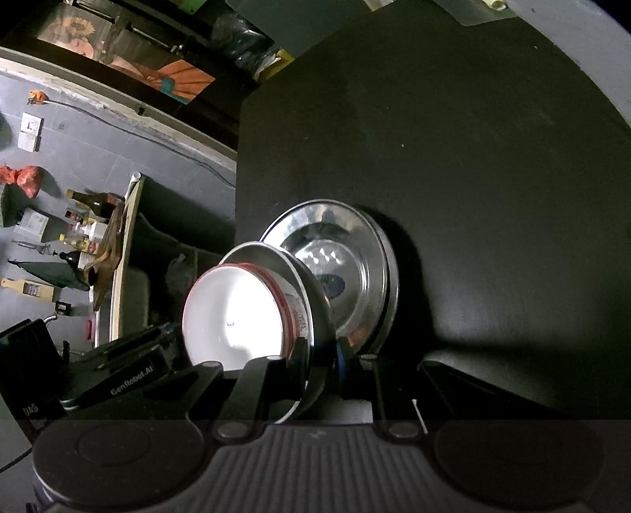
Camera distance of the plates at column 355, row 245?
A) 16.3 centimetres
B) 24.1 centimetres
B

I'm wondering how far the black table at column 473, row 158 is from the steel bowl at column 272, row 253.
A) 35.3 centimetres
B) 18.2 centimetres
B

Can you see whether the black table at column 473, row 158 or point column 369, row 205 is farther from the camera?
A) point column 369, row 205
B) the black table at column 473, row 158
A

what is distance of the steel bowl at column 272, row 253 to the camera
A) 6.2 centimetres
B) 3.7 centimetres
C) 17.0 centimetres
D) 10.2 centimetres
C

